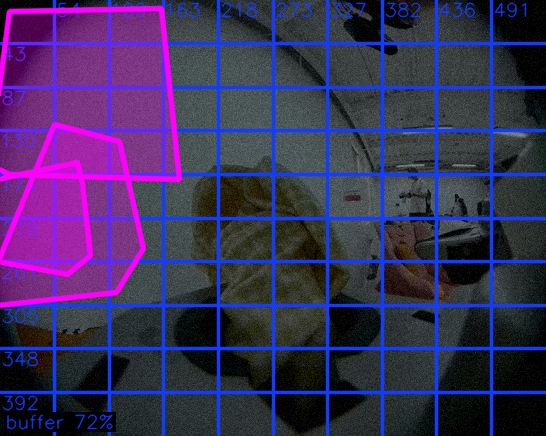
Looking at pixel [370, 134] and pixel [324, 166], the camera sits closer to pixel [324, 166].
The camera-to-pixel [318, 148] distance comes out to 1051 millimetres.
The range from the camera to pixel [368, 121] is 1954 millimetres.
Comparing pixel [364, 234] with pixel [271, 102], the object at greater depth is pixel [364, 234].
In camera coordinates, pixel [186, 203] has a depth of 400 millimetres.
